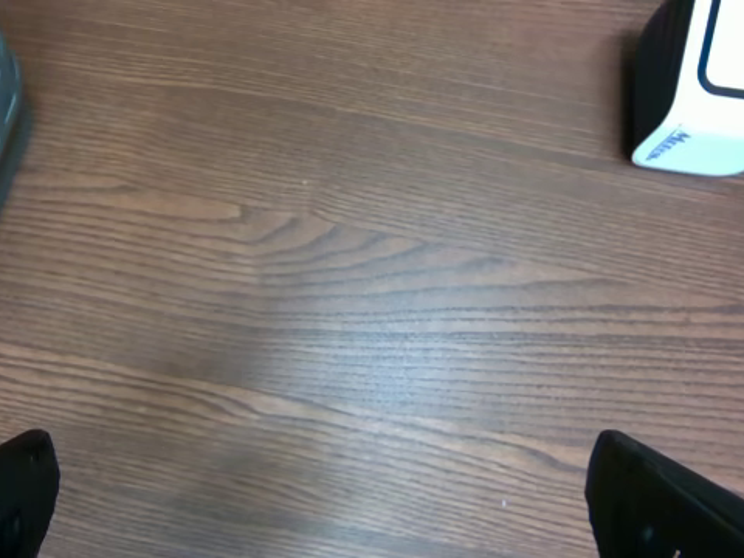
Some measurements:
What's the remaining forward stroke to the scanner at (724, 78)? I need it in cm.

27.6 cm

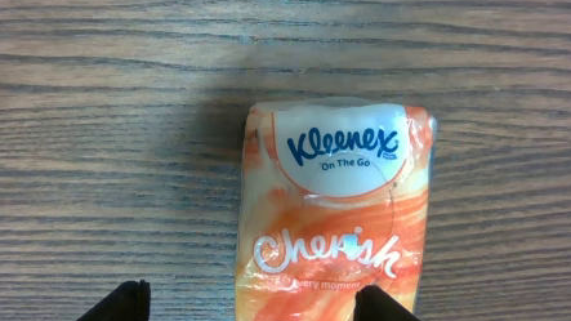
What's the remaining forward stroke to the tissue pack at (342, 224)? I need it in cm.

2.6 cm

